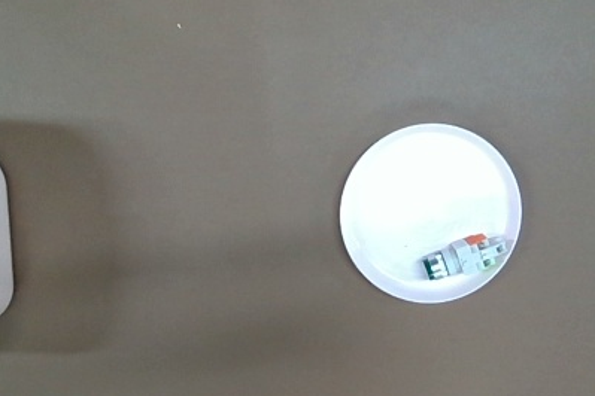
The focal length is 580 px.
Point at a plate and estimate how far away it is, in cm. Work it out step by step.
Position in the image: (430, 186)
Edges: (340, 213), (521, 213)
Apparent span = 521 − 340 = 181 px
Real span ≈ 18.7 cm
Distance = focal length × real span / apparent span = 580 × 18.7 / 181 = 59.9 cm
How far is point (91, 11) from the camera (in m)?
0.590
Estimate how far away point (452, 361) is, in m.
0.637
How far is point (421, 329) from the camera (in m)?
0.632
